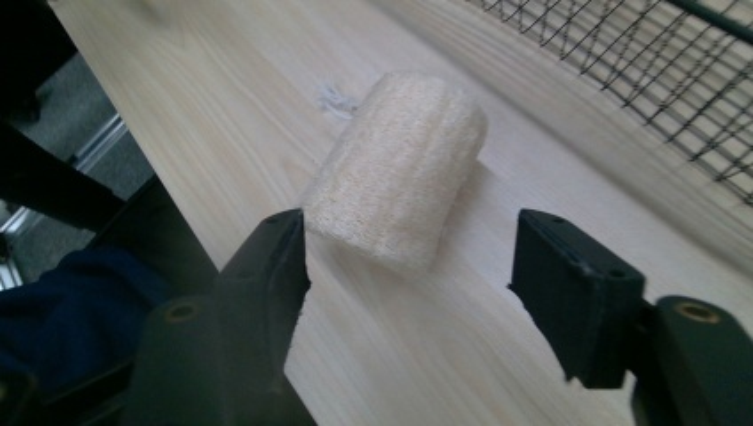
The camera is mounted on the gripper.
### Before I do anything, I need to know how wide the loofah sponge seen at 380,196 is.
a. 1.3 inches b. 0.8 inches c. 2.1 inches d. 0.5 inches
c. 2.1 inches

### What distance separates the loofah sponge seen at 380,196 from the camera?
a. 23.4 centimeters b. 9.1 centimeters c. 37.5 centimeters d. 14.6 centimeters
d. 14.6 centimeters

